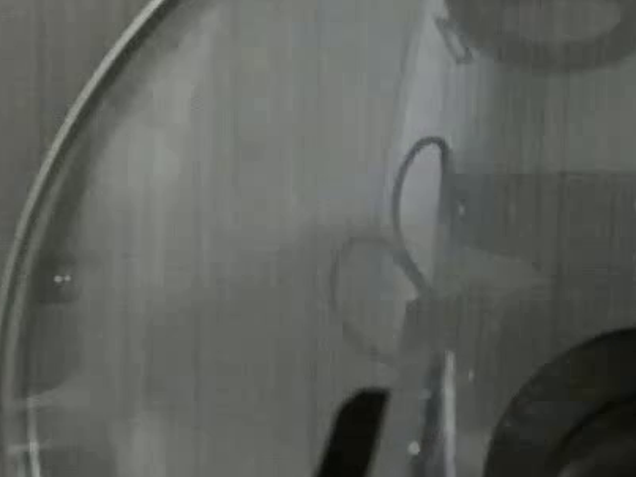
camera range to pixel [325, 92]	24.0 centimeters
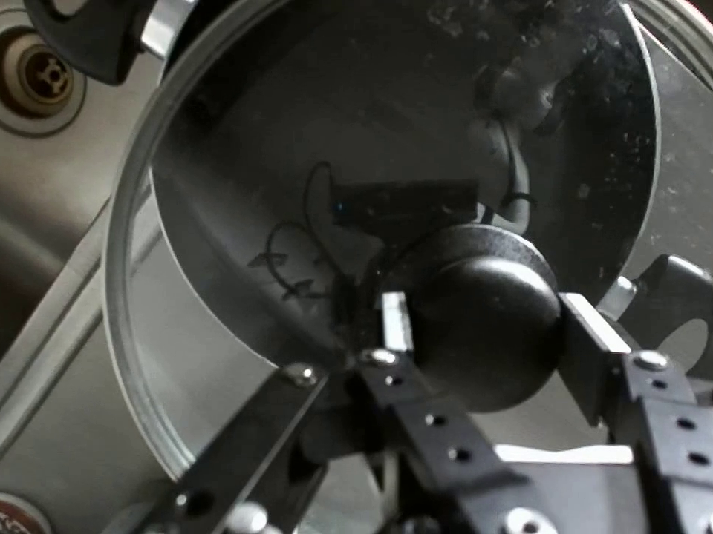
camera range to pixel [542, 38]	19.3 centimeters
